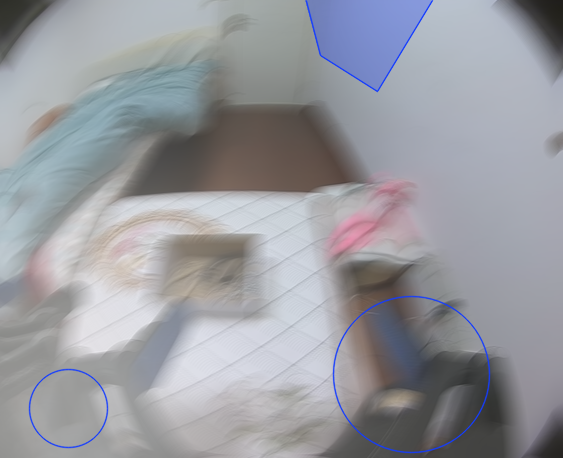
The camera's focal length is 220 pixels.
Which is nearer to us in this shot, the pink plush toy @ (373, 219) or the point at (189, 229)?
The point at (189, 229)
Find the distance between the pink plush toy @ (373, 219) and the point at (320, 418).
734 mm
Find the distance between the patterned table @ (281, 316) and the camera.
363 mm
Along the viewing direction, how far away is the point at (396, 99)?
702 mm
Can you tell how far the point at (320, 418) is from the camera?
257 mm
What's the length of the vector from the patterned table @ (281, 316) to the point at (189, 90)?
1388 mm
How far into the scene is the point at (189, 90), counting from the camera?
1039 mm
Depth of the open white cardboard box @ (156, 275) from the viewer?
324 mm
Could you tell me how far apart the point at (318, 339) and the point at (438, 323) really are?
575 mm
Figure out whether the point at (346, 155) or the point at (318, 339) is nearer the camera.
The point at (318, 339)
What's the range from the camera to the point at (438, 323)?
584 mm
